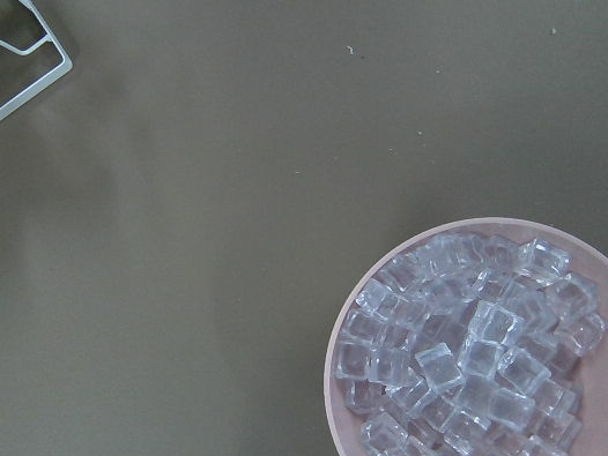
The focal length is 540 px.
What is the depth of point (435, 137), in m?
0.415
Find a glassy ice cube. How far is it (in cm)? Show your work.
Position in the image: (542, 262)
Endpoints: (519, 250), (566, 272)
Size in the image = sqrt((566 - 519)^2 + (272 - 250)^2) = 52 px
True size ≈ 3.1 cm
Distance = focal length * true size / size in the image = 540 * 3.1 / 52 = 32.2 cm
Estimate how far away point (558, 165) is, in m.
0.407
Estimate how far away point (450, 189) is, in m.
0.413
